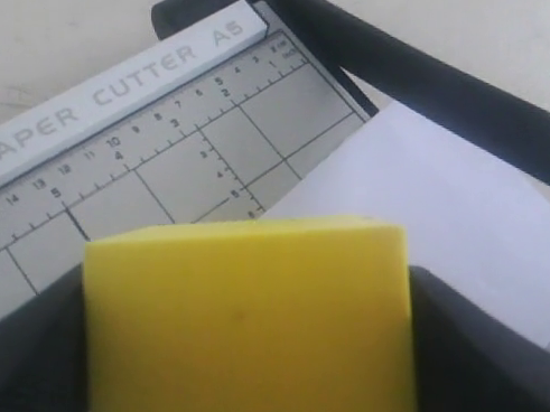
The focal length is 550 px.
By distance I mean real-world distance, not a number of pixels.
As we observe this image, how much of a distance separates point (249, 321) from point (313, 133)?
136mm

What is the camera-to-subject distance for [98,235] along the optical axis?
0.634 feet

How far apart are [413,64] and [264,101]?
60 millimetres

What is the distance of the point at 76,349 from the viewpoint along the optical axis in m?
0.10

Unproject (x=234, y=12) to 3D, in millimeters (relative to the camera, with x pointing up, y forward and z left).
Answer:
(81, 228, 17)

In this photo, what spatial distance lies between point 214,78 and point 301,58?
4.0cm

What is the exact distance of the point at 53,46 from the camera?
10.21 inches

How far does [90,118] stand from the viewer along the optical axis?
0.20 m

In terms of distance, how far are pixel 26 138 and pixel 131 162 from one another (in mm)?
37

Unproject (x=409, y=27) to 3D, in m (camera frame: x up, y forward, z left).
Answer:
(0.096, 0.296, -0.072)

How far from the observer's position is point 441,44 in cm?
29.4

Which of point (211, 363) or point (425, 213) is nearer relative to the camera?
point (211, 363)

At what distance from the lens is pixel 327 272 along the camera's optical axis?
102 millimetres

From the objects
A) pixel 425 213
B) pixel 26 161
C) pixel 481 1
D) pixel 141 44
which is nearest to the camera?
pixel 26 161

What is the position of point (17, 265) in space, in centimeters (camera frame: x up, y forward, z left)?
(-2.0, 18.5, 8.6)

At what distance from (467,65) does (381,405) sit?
234mm

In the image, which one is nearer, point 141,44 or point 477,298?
point 477,298

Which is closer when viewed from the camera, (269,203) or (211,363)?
(211,363)

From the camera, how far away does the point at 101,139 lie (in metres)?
0.21

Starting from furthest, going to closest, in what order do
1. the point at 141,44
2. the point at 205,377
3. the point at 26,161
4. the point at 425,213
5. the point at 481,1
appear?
the point at 481,1
the point at 141,44
the point at 425,213
the point at 26,161
the point at 205,377

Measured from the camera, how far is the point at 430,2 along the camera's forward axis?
0.999 feet

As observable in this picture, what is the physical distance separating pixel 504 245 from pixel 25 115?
0.614 feet

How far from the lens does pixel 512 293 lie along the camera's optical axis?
21.2 centimetres
